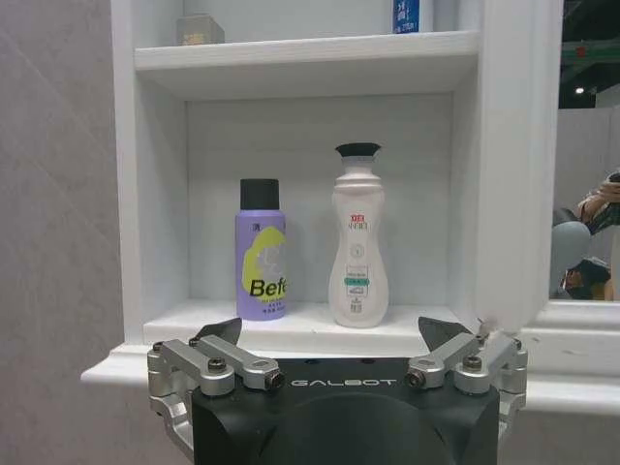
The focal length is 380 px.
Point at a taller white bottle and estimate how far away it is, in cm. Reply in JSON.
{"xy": [358, 247], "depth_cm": 30.1}
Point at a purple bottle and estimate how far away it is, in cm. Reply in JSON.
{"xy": [261, 257], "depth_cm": 32.3}
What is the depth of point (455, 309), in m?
0.339
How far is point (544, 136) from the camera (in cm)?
25.0
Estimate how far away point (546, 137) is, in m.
0.250
